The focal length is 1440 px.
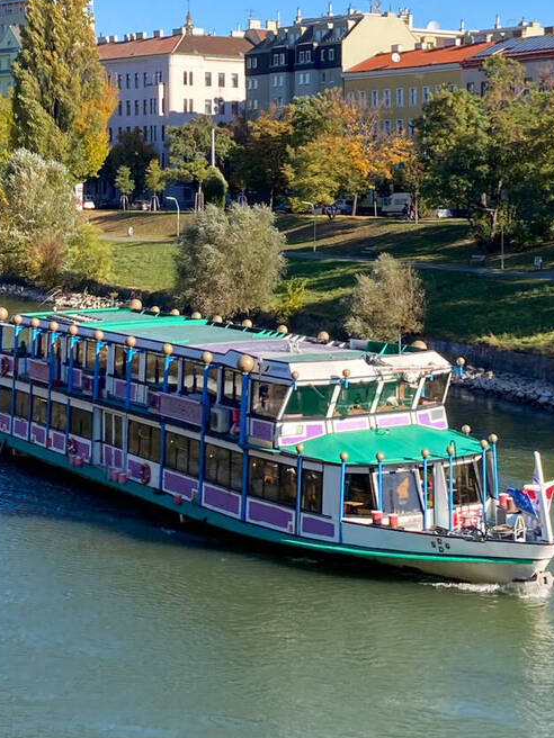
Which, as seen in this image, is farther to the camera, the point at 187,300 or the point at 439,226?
the point at 439,226

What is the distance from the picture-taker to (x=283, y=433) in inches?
1123

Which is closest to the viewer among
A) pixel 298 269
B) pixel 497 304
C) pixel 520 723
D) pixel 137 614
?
pixel 520 723

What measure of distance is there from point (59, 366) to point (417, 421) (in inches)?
447

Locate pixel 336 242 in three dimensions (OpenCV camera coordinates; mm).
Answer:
(3083, -6609, 74615)

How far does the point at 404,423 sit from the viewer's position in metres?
29.1

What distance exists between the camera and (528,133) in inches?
2334

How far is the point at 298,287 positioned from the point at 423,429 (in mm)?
31146

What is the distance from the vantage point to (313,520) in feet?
90.9

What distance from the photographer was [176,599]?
87.3 feet

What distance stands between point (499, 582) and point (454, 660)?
3535 millimetres

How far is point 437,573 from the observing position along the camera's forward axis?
88.3 feet

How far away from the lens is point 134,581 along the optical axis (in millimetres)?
27645

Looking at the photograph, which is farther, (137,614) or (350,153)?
(350,153)

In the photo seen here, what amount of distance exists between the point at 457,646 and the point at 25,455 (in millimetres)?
17346

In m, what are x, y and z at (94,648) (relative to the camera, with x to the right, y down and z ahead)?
(-2.91, 4.44, 23.89)

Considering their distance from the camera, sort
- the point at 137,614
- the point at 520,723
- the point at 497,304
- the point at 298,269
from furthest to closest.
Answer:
the point at 298,269 → the point at 497,304 → the point at 137,614 → the point at 520,723

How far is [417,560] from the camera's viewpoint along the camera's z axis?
26676 mm

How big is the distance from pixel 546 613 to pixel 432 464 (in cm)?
346

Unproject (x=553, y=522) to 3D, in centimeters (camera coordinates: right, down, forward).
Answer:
(593, 327, 3101)

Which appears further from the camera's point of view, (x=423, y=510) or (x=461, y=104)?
(x=461, y=104)

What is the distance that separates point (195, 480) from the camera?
3110 cm

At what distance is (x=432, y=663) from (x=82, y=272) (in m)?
50.7
